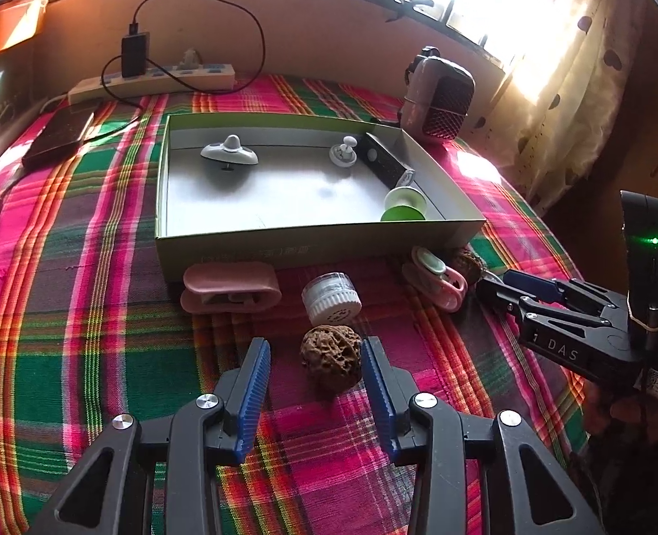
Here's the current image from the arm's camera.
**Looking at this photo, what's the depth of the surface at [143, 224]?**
approximately 16.0cm

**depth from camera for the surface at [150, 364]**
approximately 11.3cm

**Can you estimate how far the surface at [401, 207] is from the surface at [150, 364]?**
approximately 17.7cm

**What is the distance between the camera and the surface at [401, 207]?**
approximately 19.1cm

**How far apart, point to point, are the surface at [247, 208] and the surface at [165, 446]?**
approximately 16.1cm

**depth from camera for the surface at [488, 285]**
approximately 19.6cm

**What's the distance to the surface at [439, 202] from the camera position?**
approximately 26.5cm

